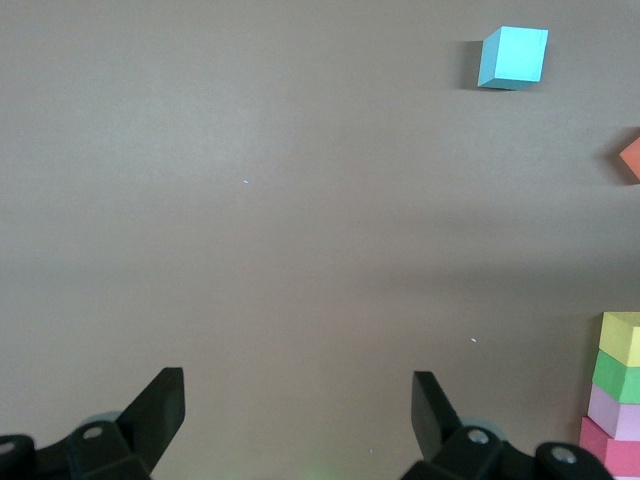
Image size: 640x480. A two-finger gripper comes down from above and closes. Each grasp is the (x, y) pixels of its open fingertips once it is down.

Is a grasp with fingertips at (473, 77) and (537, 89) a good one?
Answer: Yes

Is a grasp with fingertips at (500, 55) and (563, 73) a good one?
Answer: No

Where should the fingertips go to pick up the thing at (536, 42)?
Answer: [[505, 24], [509, 95]]

